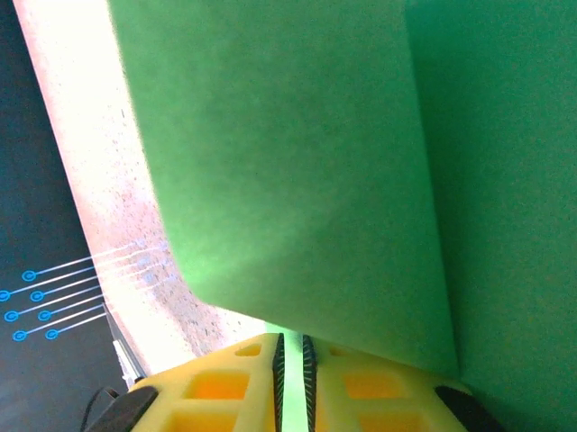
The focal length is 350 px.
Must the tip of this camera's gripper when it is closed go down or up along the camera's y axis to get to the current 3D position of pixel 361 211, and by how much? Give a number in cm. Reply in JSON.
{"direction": "up", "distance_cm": 3.6}

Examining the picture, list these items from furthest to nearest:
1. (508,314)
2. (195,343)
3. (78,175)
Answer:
(78,175) → (195,343) → (508,314)

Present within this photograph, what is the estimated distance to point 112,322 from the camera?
1.935 feet

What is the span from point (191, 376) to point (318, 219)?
4.0 centimetres

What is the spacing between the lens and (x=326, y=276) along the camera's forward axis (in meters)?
0.06

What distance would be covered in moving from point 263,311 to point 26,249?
2.024 feet

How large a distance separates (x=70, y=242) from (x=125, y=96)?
0.48m

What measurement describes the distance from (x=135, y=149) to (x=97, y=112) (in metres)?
0.08

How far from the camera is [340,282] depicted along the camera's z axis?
6.4 cm

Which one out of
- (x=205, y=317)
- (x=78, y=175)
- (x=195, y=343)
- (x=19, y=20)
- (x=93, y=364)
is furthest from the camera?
(x=93, y=364)

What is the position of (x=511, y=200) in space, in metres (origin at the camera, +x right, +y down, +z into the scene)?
(0.030, -0.003, 0.047)

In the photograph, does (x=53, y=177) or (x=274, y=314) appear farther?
(x=53, y=177)

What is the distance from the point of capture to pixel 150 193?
0.19 m

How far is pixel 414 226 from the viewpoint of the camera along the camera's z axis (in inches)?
2.31

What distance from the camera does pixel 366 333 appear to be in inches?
2.63

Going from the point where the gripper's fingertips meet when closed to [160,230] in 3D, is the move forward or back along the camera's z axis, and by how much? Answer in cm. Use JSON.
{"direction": "forward", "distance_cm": 10.3}

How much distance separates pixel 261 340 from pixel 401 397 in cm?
3.4

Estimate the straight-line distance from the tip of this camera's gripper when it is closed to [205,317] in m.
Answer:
0.09

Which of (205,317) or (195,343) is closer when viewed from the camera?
(205,317)

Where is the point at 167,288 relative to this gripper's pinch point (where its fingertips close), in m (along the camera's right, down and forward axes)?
(-0.078, 0.008, 0.127)

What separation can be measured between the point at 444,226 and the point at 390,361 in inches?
1.25

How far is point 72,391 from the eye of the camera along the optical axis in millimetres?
623

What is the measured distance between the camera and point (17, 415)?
0.58 metres

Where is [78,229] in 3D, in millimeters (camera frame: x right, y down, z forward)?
(-342, 17, 568)

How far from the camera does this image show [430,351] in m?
0.06

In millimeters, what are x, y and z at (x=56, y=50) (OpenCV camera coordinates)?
(-201, -146, 301)
